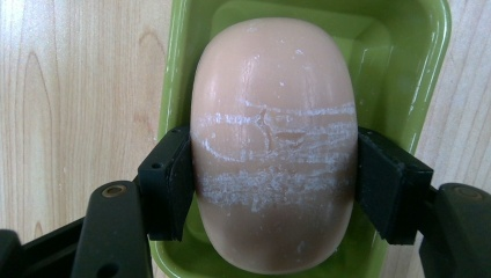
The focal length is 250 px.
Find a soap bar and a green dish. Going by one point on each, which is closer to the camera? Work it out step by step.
Soap bar: at (275, 127), depth ≈ 6.6 cm
Green dish: at (389, 33), depth ≈ 9.6 cm
Compare the depths: 6.6 < 9.6
Closer to the camera: soap bar
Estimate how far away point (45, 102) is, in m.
0.13
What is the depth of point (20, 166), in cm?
14.1
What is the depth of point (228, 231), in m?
0.07
